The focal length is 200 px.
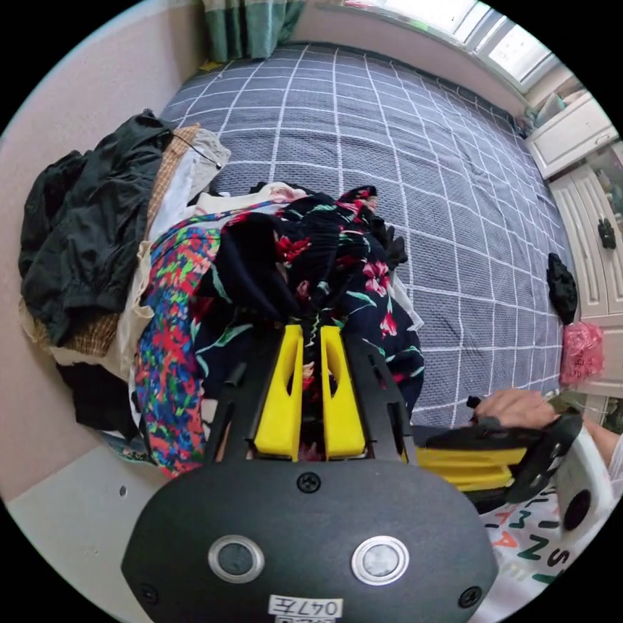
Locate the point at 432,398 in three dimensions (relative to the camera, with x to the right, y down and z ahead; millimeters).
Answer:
(325, 229, 458)

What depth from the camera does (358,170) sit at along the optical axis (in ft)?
1.605

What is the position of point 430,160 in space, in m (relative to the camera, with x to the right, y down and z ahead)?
(0.416, -0.543, 0.536)

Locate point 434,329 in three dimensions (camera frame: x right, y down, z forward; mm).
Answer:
(324, 44, 479)

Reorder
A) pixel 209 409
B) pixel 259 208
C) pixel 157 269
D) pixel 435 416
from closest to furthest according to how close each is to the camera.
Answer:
pixel 209 409 < pixel 157 269 < pixel 259 208 < pixel 435 416

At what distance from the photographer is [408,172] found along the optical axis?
20.24 inches

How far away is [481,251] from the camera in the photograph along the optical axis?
0.537 meters

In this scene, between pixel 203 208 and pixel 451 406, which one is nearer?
pixel 203 208

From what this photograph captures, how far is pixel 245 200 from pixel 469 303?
642mm

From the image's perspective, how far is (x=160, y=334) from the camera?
7.38 inches

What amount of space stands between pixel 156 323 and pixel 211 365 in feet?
0.303

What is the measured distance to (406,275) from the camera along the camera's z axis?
473 mm

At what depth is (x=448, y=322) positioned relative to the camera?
48.6 centimetres

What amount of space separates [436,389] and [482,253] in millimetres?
483

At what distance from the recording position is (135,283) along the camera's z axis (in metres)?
0.215

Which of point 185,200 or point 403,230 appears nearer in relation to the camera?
point 185,200

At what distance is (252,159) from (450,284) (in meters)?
0.653

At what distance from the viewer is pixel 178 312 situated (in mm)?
187

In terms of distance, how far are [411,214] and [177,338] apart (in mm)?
596

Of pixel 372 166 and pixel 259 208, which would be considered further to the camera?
pixel 372 166

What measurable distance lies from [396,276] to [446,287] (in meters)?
0.197

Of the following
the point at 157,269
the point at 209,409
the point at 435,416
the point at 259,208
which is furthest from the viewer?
the point at 435,416

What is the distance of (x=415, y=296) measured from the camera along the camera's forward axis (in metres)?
0.475
